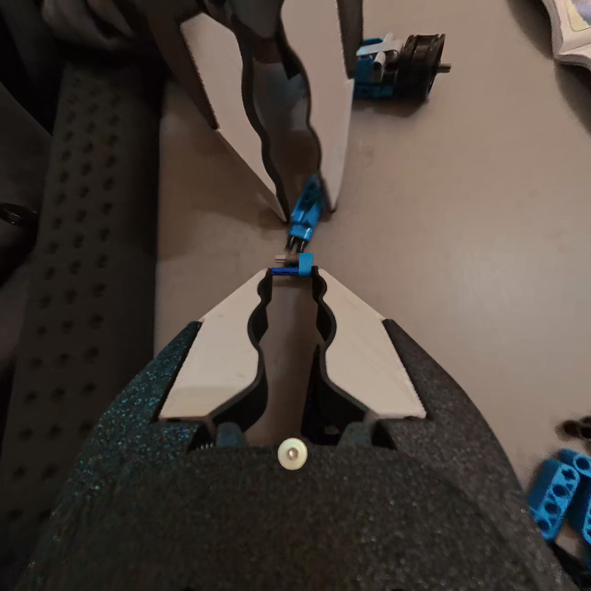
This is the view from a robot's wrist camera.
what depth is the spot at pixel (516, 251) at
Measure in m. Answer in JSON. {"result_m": 0.139}
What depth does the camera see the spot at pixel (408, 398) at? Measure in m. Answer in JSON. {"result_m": 0.066}
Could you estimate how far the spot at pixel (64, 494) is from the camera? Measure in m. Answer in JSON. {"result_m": 0.050}
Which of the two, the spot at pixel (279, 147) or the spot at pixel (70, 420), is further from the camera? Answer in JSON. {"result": "spot at pixel (279, 147)"}
